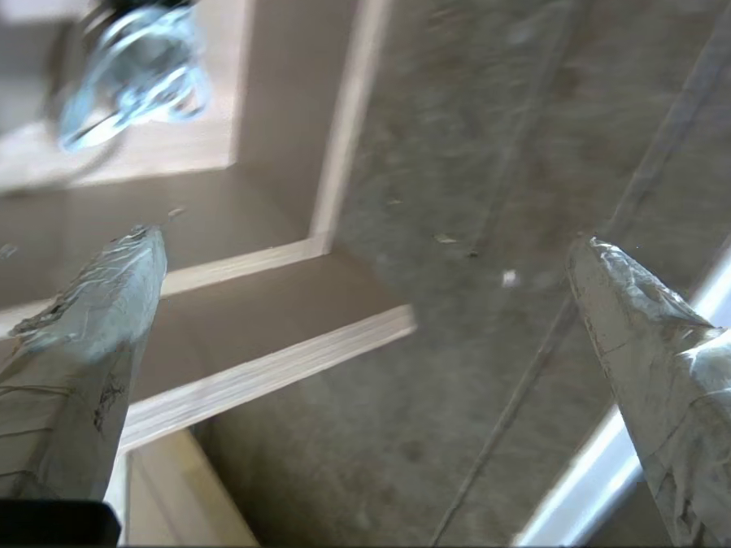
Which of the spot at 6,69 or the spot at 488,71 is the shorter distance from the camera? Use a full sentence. Between the spot at 6,69 and the spot at 488,71, the one more in the foreground is the spot at 6,69.
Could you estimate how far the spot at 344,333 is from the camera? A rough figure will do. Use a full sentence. From the lens, the spot at 344,333 is about 35 cm away.
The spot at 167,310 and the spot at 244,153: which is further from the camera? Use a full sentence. Depth comparison of the spot at 167,310 and the spot at 244,153: the farther is the spot at 244,153.
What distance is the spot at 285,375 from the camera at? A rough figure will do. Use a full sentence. The distance between the lens and the spot at 285,375 is 32 cm.
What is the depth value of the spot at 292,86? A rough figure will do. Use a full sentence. Relative to the camera, the spot at 292,86 sits at a depth of 37 cm.
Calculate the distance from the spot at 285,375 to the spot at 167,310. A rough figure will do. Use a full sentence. The actual distance between the spot at 285,375 and the spot at 167,310 is close to 8 cm.
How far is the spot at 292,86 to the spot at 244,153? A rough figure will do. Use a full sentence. Measured point to point, the spot at 292,86 and the spot at 244,153 are 8 cm apart.
